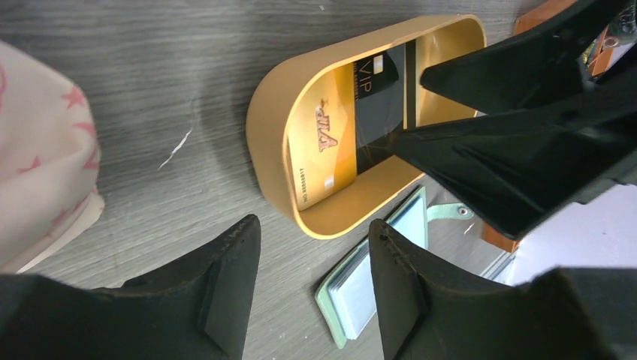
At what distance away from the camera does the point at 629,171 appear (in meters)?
0.117

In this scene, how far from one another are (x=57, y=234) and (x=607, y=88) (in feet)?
0.624

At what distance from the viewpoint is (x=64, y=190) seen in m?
0.088

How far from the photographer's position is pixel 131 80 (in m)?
0.135

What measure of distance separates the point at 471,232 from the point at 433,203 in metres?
0.174

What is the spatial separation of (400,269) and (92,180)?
0.313ft

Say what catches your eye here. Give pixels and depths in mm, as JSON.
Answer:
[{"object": "tray", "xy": [270, 97], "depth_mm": 154}, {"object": "gold card", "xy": [330, 149], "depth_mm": 210}]

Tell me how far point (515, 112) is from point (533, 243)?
738mm

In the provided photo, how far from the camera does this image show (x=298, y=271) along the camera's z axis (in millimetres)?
253

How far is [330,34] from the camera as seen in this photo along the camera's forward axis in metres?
0.194

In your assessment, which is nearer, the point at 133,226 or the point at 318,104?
the point at 133,226

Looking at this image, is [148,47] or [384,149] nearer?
[148,47]

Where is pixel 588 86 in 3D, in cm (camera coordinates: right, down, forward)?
(14.9, -5.3, 17.7)

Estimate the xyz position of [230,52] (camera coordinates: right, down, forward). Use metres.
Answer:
(-0.043, -0.063, 0.158)

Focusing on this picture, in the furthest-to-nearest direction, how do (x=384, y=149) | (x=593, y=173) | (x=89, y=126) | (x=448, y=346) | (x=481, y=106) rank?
(x=384, y=149)
(x=481, y=106)
(x=593, y=173)
(x=89, y=126)
(x=448, y=346)

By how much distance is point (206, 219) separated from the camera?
0.599ft

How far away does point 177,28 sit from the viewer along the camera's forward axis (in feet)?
0.458

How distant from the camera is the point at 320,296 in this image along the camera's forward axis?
27.0 centimetres
